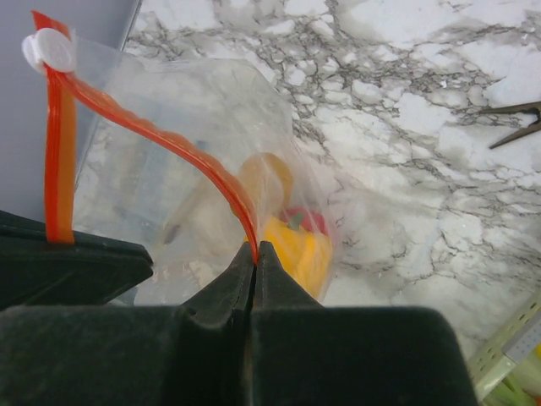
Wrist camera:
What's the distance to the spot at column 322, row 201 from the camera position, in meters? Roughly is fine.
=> 0.40 m
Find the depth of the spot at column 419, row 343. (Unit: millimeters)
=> 31 mm
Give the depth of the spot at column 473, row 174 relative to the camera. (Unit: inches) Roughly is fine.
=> 14 in
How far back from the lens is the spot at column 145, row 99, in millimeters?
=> 474 mm
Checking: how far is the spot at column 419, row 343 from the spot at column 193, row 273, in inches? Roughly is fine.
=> 18 in
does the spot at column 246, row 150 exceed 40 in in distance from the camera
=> No
